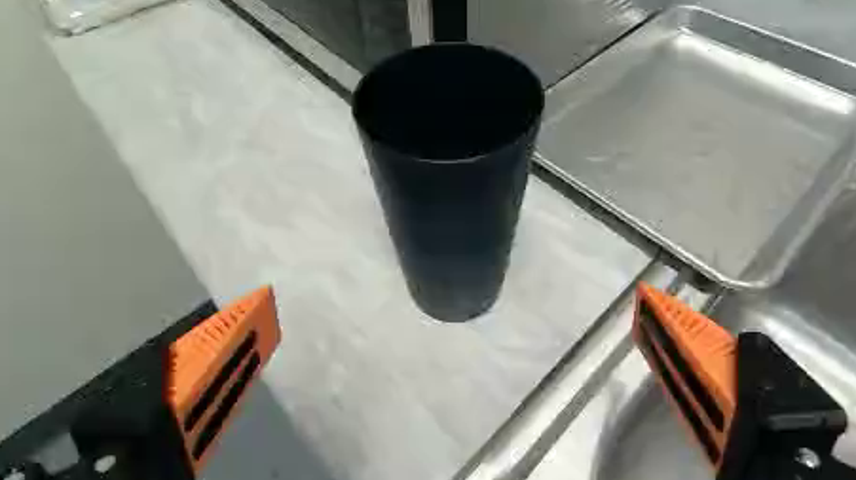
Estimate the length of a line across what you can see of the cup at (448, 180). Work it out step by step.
Actual size ≈ 7.8 cm
Edge pixels: (366, 161), (522, 197)
Size in pixels = sqrt((522 - 366)^2 + (197 - 161)^2) = 160 px
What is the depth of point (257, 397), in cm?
118.0
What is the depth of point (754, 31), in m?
0.501
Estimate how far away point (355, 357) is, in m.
0.308
